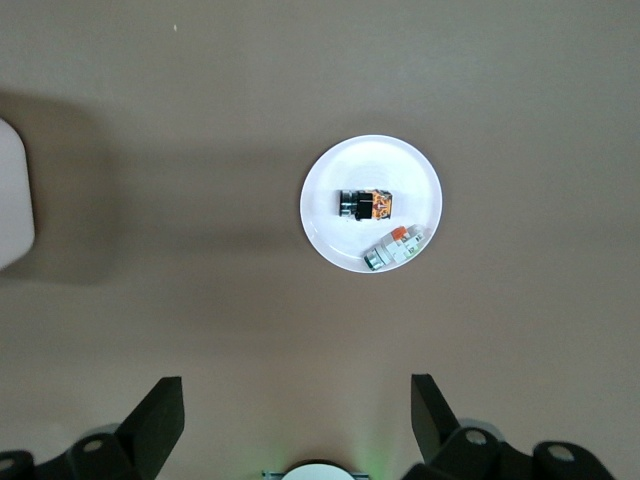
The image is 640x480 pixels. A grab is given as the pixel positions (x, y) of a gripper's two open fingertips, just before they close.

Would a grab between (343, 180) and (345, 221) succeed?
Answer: Yes

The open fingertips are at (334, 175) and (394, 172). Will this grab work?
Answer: No

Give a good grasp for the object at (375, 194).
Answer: [[363, 224], [364, 181]]

